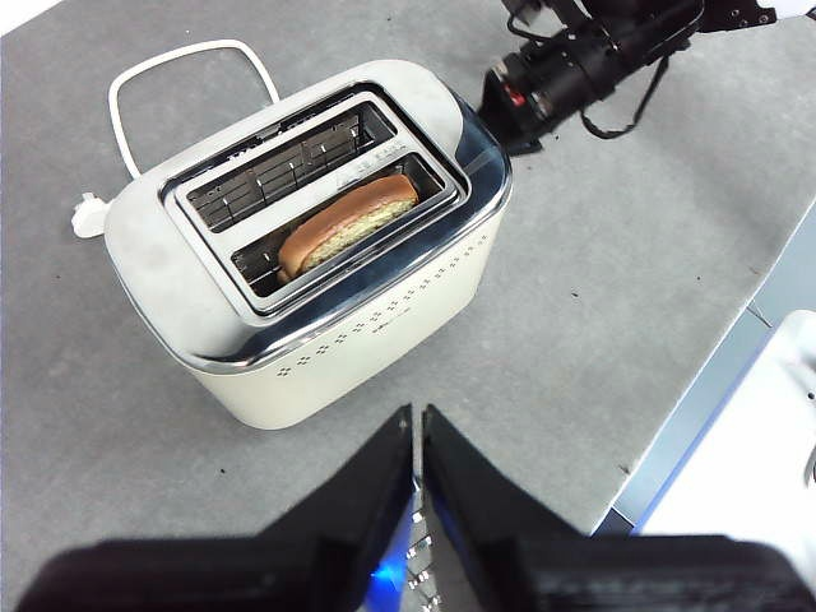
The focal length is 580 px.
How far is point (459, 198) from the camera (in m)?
0.368
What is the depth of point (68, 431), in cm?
46.8
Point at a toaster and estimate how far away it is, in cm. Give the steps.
Location: (384, 307)
Edges: (138, 312), (438, 78)
Size in pixels = sqrt((438 - 138)^2 + (312 - 78)^2) = 380 px
True size ≈ 25.1 cm
Distance from the camera = focal length * true size / size in pixels = 580 * 25.1 / 380 = 38.3 cm
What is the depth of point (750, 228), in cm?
59.6
